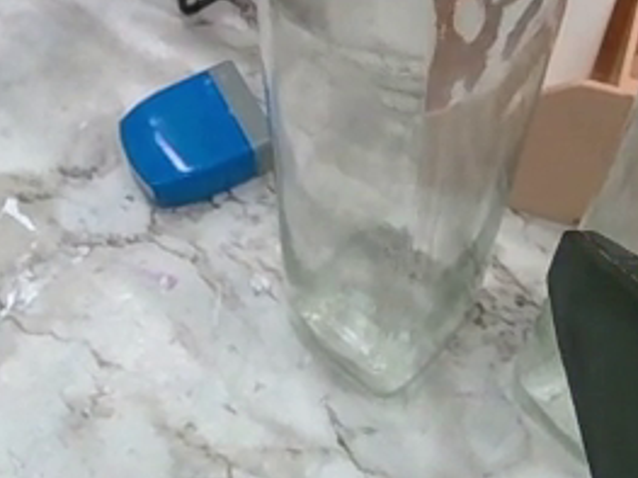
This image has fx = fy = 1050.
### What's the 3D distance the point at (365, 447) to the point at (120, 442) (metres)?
0.082 m

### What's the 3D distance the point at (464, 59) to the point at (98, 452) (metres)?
0.210 m

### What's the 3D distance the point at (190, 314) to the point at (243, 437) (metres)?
0.049 m

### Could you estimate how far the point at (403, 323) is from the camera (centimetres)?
32.6 cm

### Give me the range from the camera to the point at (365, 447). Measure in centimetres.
36.0 cm

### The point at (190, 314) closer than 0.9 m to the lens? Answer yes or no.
yes

